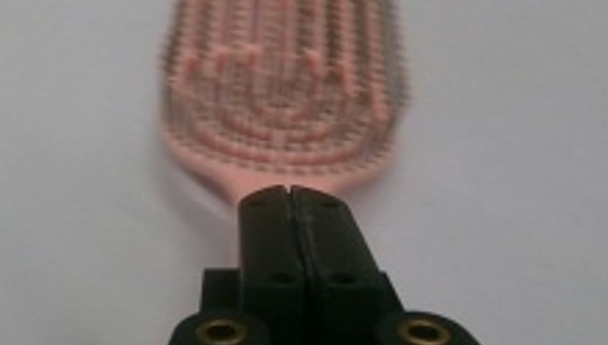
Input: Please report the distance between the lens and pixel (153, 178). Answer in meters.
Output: Around 0.172m.
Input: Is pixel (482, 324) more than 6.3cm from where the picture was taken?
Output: Yes.
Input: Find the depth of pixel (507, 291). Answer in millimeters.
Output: Roughly 165mm.
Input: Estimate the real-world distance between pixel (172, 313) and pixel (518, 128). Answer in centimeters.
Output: roughly 12.8cm
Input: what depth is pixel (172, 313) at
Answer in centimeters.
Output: Around 14.6cm.
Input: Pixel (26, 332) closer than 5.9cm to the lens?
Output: No.
